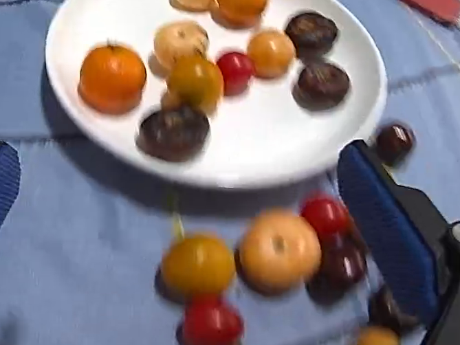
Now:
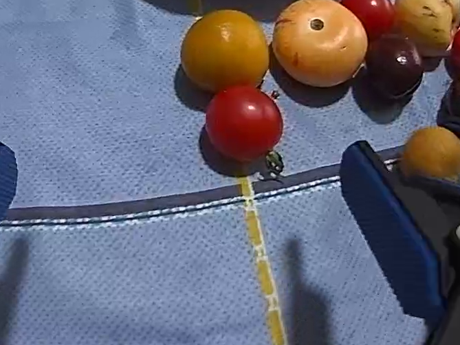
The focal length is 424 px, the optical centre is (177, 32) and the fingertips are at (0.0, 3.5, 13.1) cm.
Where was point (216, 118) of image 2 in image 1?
[190, 325]
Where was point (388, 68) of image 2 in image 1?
[337, 274]
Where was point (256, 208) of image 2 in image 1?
out of view
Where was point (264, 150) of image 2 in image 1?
[228, 344]
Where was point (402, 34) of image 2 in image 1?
[352, 238]
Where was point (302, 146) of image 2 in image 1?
[260, 334]
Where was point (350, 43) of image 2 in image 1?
[305, 259]
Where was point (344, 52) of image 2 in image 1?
[299, 267]
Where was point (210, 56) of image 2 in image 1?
[185, 278]
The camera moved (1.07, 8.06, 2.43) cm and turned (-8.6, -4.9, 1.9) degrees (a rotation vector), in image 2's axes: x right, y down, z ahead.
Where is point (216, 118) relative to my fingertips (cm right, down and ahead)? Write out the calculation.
In image 1: (190, 325)
Lens distortion: too large to triangulate
Depth ≈ 15.5 cm
Right of the camera = (x − centre x) × depth / focal length = (216 − 177) × 15.5 / 424 = 1.4 cm
Down from the camera = (y − centre y) × depth / focal length = (118 − 32) × 15.5 / 424 = 3.1 cm
From the fingertips = (right, down, depth) − fingertips = (1.4, 3.1, 15.5) − (0.0, 3.5, 13.1) = (1.4, -0.4, 2.4) cm
Is that point where the fingertips would close? no
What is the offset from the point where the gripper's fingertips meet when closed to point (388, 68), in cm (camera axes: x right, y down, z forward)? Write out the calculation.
In image 1: (337, 274)
Lens distortion: too large to triangulate
Depth ≈ 16.6 cm
Right of the camera ≈ 9.1 cm
Down from the camera ≈ 1.5 cm
From the fingertips = (right, down, depth) − fingertips = (9.1, 1.5, 16.6) − (0.0, 3.5, 13.1) = (9.1, -2.0, 3.5) cm
Is that point where the fingertips would close? no
